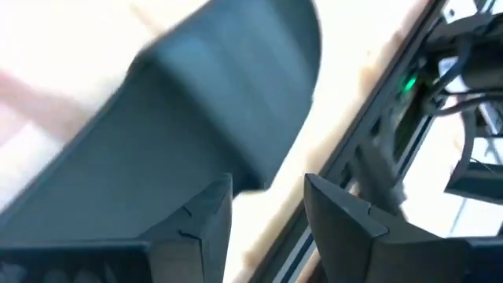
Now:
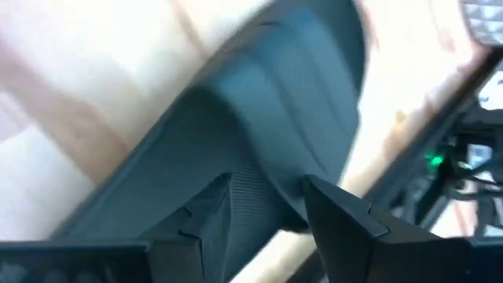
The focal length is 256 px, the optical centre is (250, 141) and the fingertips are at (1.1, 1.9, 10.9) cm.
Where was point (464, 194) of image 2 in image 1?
[445, 109]
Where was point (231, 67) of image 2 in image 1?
[177, 37]
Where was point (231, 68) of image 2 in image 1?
[177, 39]
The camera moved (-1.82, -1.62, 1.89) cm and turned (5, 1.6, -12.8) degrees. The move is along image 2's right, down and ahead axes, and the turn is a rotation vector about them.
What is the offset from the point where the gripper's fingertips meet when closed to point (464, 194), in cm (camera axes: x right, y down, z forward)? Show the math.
Match in image 1: (445, 109)
Lens distortion: small
Corrected for the turn = (445, 109) rotated by (-5, -1.6, 12.8) degrees = (434, 174)
Disparity in x = 434 − 464 = -30 px
Pixels from centre = 434 − 250 = 184 px
Depth = (focal length × move right − pixels from centre × move ahead) / disparity = (256 × (-1.82) − 184 × 1.89) / (-30) = (-465.92 − 347.76) / (-30) = -813.68 / (-30) = 27.1 cm
Right of the camera ≈ 23.1 cm
Down from the camera ≈ 5.7 cm
Offset = (right, down, depth) − fingertips = (23.1, 5.7, 27.1) − (1.1, 1.9, 10.9) = (22.0, 3.8, 16.2) cm
Between the fingers? no
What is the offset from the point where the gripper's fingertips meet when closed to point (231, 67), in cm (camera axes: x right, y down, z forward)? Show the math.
Match in image 1: (177, 37)
Lens distortion: small
Corrected for the turn = (177, 37) rotated by (-5, -1.6, 12.8) degrees = (194, 48)
Disparity in x = 194 − 231 = -37 px
Pixels from centre = 194 − 250 = -56 px
Depth = (focal length × move right − pixels from centre × move ahead) / disparity = (256 × (-1.82) − (-56) × 1.89) / (-37) = (-465.92 − (-105.84)) / (-37) = -360.08 / (-37) = 9.7 cm
Right of the camera = (x − centre x) × depth / focal length = (231 − 250) × 9.7 / 256 = -0.7 cm
Down from the camera = (y − centre y) × depth / focal length = (67 − 141) × 9.7 / 256 = -2.8 cm
Offset = (right, down, depth) − fingertips = (-0.7, -2.8, 9.7) − (1.1, 1.9, 10.9) = (-1.8, -4.7, -1.2) cm
Between the fingers? no
